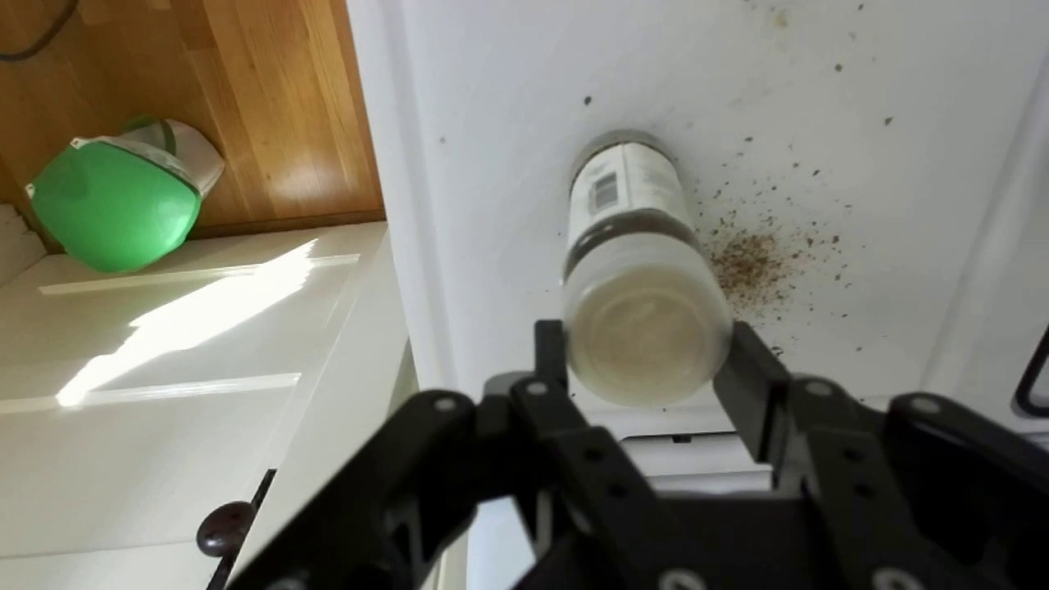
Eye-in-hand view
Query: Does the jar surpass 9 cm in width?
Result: No
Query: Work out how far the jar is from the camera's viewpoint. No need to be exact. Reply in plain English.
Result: The distance from the camera to the jar comes out to 15 cm.
